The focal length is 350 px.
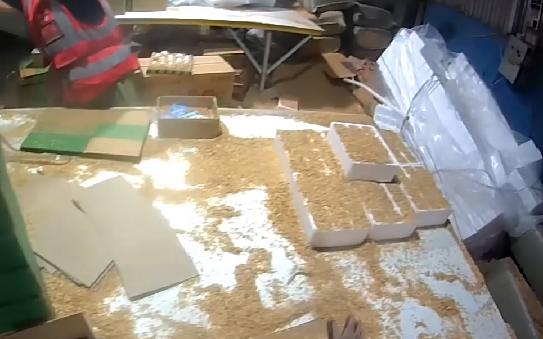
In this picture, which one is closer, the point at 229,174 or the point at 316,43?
the point at 229,174

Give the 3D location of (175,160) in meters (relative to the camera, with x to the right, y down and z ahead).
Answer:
(-0.314, -0.027, 1.100)

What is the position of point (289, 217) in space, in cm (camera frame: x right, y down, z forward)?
(5.4, 13.7, 99.0)

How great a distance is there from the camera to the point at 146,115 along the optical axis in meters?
1.246

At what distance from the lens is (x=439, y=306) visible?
0.831 m

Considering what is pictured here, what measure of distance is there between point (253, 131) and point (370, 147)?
46.6 cm

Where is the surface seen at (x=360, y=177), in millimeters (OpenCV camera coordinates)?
(283, 27, 1071)

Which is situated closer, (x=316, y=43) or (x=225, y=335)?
(x=225, y=335)

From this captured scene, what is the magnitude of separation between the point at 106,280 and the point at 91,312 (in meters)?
0.089

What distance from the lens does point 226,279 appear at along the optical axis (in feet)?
2.564

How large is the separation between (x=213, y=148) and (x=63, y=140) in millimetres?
526

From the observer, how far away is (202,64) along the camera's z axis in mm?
2069

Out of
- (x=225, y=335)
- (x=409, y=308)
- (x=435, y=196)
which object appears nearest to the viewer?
(x=225, y=335)

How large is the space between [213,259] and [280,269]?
17.1cm

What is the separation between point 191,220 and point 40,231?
40.5cm

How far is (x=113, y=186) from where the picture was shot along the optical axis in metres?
0.936

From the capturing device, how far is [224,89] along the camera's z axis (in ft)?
7.253

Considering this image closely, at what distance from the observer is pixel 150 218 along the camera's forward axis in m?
0.875

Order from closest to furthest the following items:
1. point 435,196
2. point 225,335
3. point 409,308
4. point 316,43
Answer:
point 225,335 < point 409,308 < point 435,196 < point 316,43

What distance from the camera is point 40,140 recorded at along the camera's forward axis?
3.225 feet

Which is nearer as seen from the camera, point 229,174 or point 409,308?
point 409,308

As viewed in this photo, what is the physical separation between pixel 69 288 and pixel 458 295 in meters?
1.038

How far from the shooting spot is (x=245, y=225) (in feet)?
3.091
